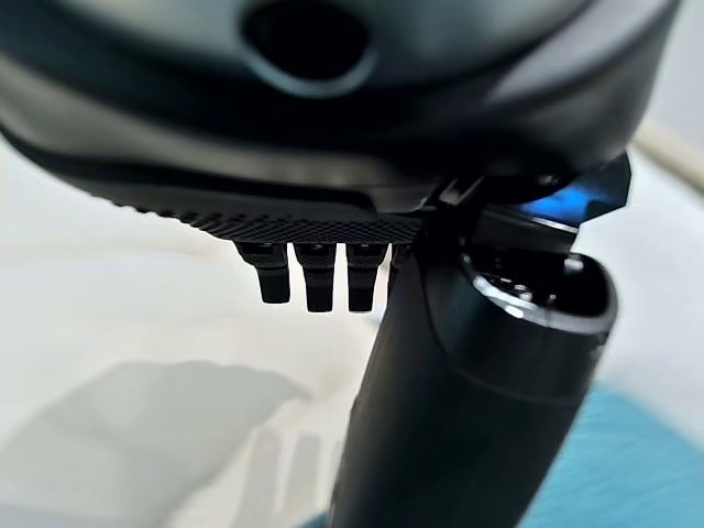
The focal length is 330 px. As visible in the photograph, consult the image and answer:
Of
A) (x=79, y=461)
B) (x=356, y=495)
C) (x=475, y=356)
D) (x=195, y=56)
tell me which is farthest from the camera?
(x=79, y=461)

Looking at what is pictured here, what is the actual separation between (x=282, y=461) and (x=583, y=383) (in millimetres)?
178

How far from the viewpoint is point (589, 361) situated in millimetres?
66

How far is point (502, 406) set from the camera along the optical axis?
73mm

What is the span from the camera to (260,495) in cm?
17.8

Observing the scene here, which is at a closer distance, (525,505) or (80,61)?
(80,61)

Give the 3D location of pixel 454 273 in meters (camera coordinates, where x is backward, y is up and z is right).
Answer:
(-0.075, 0.001, 0.020)

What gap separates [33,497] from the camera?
15.1cm

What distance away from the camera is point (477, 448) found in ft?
0.264

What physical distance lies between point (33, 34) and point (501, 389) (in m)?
0.098

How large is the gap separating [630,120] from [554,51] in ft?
0.094

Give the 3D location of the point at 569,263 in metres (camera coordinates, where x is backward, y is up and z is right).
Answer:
(-0.077, 0.003, 0.046)

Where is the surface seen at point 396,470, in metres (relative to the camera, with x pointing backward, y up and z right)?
(-0.089, -0.052, 0.008)

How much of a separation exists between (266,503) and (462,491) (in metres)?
0.137

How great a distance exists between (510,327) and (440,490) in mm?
49

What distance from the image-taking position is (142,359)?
8.09 inches

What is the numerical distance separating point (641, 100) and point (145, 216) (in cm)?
33.3

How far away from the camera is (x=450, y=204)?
7.5 cm

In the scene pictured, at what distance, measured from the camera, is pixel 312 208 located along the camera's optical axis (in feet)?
0.237

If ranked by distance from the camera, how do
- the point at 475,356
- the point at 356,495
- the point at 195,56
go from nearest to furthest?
the point at 195,56 → the point at 475,356 → the point at 356,495

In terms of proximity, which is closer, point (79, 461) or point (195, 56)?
point (195, 56)

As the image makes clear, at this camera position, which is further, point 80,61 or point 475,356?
point 475,356

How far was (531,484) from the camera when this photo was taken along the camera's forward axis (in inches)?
3.29
